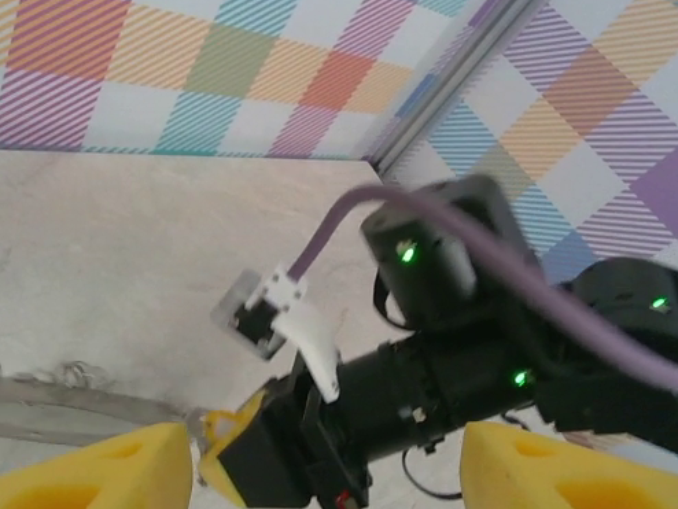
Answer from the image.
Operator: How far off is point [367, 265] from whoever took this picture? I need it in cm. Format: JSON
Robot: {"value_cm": 71.5}
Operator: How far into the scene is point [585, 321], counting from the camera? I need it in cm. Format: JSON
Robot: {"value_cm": 22.7}
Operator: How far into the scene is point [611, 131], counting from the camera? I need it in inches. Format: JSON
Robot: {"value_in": 28.3}
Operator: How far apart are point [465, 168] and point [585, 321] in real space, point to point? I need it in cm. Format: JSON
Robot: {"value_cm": 66.7}
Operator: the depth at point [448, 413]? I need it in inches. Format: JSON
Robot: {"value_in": 11.0}
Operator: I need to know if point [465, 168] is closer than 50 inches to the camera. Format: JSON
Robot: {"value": true}
